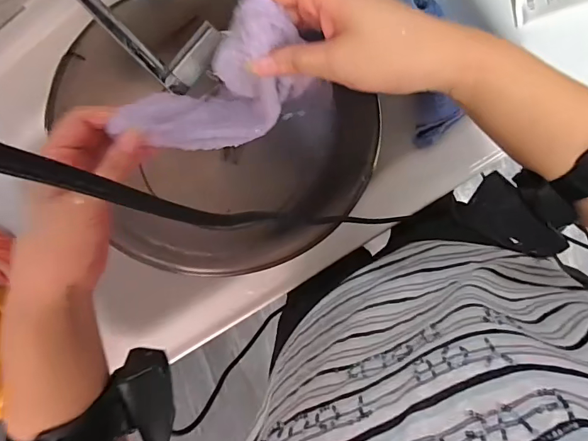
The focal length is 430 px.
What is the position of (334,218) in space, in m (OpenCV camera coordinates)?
(0.046, -0.005, 0.482)

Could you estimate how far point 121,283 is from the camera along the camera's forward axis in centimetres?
66.5

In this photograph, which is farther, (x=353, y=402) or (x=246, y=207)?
(x=246, y=207)

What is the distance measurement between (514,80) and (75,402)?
0.340 meters

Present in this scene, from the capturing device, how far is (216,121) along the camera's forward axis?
34.5 centimetres

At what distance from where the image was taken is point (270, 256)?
1.776 ft

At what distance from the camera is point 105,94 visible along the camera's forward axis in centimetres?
51.6

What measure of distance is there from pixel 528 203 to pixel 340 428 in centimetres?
17.9

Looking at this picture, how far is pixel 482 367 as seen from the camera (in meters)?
0.217

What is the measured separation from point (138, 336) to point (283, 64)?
0.552 metres

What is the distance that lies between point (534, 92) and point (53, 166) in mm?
238

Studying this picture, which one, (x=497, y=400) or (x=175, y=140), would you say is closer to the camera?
(x=497, y=400)

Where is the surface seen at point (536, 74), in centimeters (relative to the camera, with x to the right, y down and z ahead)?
(13.7, -8.3, 23.0)

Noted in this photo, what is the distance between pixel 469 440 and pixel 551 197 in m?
0.155

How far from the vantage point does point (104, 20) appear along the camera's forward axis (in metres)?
0.377

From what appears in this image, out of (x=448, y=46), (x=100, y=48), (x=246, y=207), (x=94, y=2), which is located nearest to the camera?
(x=448, y=46)

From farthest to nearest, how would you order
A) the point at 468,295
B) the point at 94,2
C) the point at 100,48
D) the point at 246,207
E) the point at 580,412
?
the point at 246,207
the point at 100,48
the point at 94,2
the point at 468,295
the point at 580,412

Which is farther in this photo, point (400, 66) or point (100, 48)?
point (100, 48)

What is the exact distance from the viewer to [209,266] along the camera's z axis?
1.671 feet

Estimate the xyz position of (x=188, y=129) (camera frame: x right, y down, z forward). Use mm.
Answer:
(-79, -70, 316)

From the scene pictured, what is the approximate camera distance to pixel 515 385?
0.667 ft

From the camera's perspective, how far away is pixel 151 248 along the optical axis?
481 millimetres

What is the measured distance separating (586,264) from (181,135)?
450 millimetres
